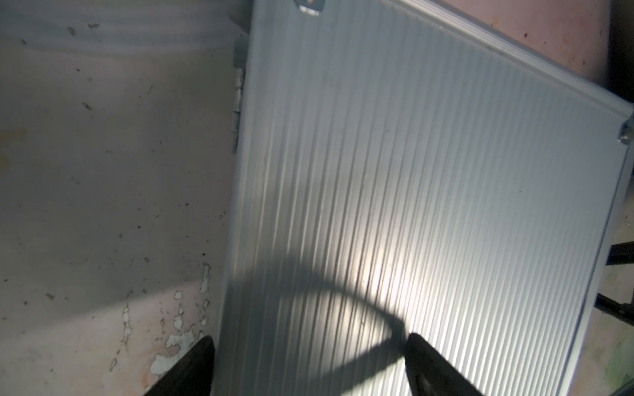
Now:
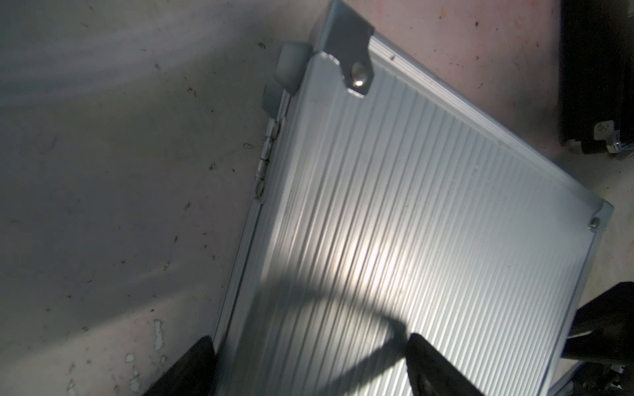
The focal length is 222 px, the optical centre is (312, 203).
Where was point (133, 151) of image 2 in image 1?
[211, 108]
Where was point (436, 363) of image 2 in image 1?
on the gripper
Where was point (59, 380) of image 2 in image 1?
[118, 303]
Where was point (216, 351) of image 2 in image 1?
on the gripper
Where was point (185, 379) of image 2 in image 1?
on the gripper
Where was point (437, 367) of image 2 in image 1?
on the gripper
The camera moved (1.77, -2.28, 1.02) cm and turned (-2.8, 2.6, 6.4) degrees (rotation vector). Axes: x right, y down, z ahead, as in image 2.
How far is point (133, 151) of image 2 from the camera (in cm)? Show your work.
Match in image 1: (211, 108)
Lens distortion: small
With the camera's turn undone = (211, 108) rotated by (2.8, -2.6, -6.4) degrees = (185, 106)
Disparity in x = 185 − 133 = 52 px
Pixels from centre = 185 − 312 = -127 px
Depth = (focal length × move right − pixels from centre × move ahead) ÷ disparity = (222 × 1.77 − (-127) × 1.02) ÷ 52 = (392.94 − (-129.54)) ÷ 52 = 522.48 ÷ 52 = 10.0 cm
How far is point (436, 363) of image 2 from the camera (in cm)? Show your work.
Match in image 1: it moves with the camera, so can't triangulate
Depth by eye ≈ 7.5 cm
